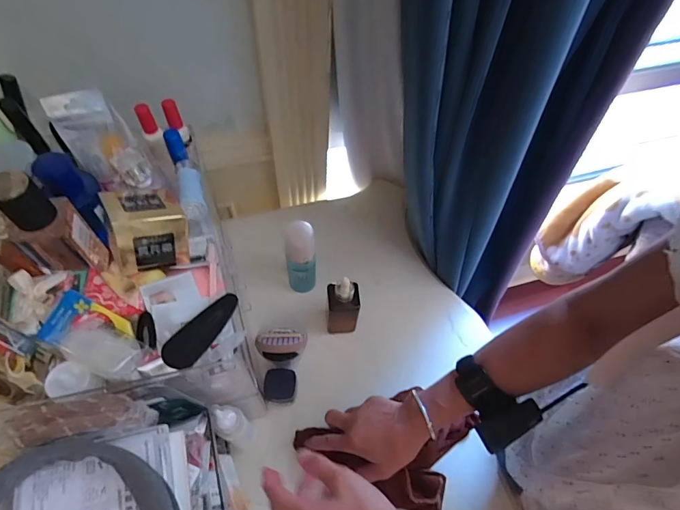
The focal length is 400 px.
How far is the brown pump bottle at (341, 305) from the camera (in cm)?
59.3
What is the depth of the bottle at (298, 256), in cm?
60.7
